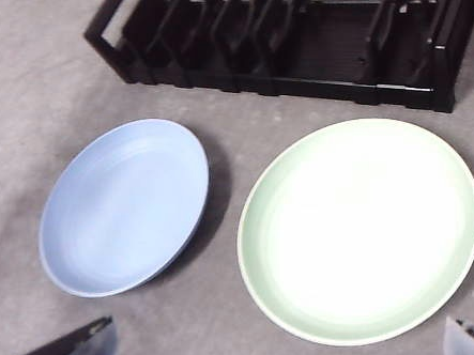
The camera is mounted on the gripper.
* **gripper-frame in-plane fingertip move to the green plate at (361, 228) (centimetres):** 6.0 right, then 7.0 down
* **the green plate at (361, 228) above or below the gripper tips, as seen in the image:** above
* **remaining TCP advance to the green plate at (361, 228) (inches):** 10.7
